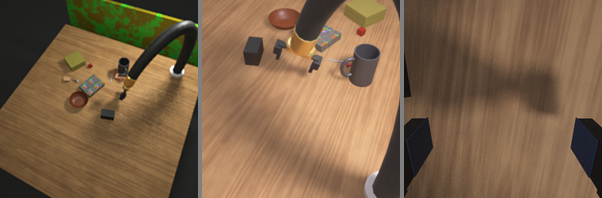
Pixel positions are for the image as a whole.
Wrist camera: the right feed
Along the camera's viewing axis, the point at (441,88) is eighteen centimetres out.
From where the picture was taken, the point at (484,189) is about eighteen centimetres away.
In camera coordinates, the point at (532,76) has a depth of fifteen centimetres.
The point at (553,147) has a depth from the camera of fifteen centimetres.
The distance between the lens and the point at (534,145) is sixteen centimetres.
